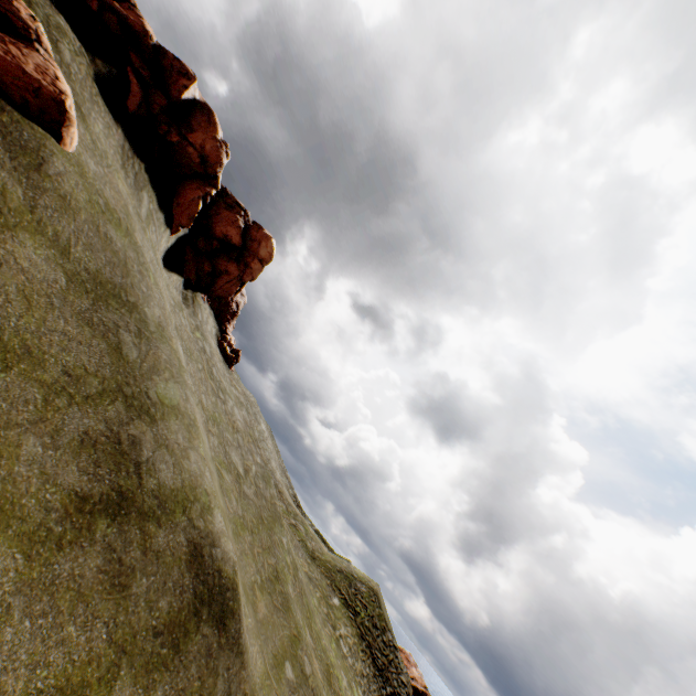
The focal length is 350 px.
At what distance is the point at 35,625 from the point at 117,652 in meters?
2.18

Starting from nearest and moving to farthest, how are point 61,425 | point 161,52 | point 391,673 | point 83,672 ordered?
point 83,672, point 61,425, point 161,52, point 391,673

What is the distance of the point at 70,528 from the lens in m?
7.83

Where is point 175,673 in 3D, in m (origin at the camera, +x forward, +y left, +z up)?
(9.00, 4.43, -8.31)

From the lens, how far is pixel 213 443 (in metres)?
19.9

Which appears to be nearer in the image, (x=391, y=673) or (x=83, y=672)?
(x=83, y=672)

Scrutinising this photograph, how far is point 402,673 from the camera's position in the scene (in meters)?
36.2

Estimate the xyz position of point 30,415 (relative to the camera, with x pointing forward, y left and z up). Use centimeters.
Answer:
(781, 710, -150)

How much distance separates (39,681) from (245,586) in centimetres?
1090

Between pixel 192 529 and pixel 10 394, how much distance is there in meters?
6.85

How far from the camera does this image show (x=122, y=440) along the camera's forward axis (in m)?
10.2

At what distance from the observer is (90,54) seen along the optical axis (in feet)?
49.4

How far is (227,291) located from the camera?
103 ft

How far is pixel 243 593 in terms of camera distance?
14.1m

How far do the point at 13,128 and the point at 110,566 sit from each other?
37.0ft

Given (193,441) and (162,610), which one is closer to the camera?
(162,610)

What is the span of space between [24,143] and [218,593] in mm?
14236

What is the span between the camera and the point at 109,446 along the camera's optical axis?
9693 mm

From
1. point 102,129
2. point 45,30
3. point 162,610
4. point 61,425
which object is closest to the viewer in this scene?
point 61,425

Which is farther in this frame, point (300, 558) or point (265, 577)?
point (300, 558)

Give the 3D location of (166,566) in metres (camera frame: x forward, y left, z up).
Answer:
(9.96, 5.19, -6.18)

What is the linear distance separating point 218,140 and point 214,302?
44.8ft

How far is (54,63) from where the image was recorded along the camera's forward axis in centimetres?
1112
